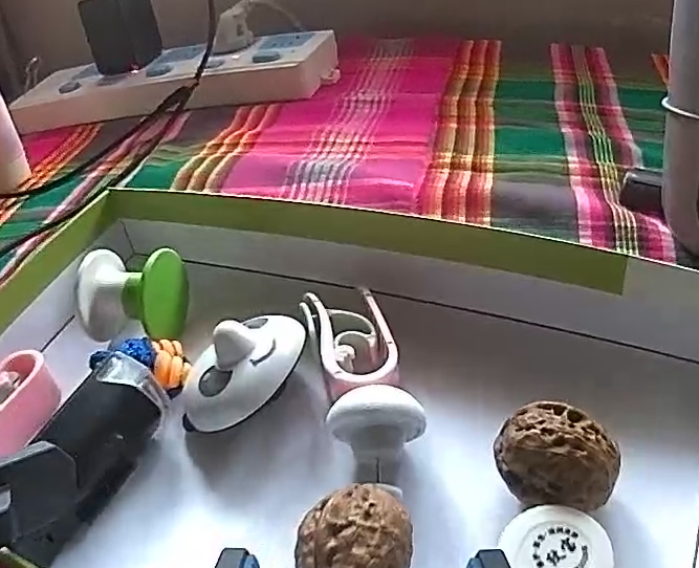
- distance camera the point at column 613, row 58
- About 42.6 cm.
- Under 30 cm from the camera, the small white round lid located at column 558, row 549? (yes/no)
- Yes.
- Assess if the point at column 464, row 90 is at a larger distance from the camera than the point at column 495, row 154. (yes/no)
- Yes.
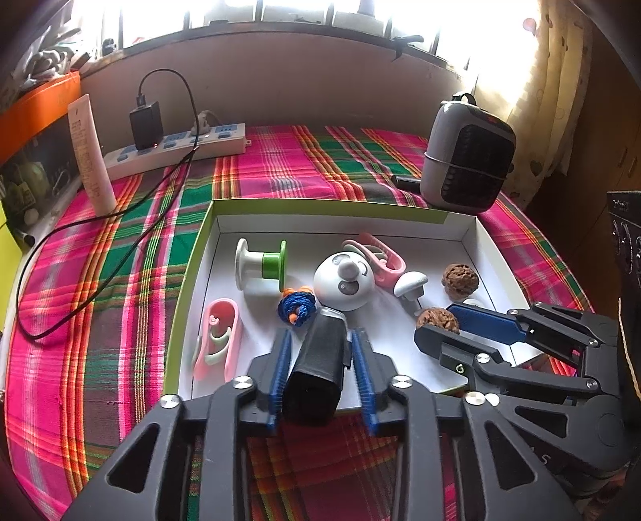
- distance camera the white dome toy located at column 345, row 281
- About 15.6 cm.
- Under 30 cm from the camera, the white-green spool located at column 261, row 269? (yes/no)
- Yes.
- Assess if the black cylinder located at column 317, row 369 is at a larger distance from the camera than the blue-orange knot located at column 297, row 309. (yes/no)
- No.
